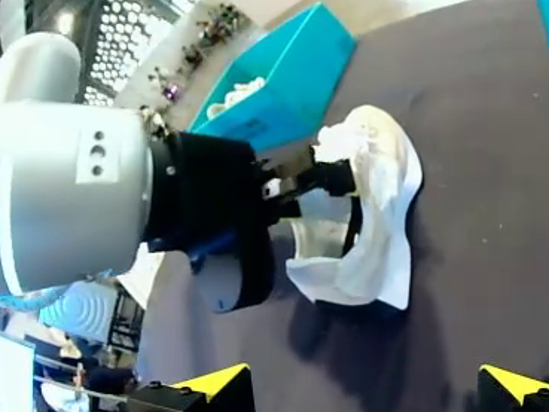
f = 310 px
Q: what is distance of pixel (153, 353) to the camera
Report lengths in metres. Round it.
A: around 0.75 m
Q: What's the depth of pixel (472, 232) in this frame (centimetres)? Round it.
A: around 26 cm
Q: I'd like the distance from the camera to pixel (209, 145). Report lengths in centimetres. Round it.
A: around 20 cm
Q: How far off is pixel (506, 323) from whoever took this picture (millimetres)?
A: around 198 mm
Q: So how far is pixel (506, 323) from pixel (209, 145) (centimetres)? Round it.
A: around 27 cm
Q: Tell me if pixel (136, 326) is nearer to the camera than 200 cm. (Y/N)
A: N
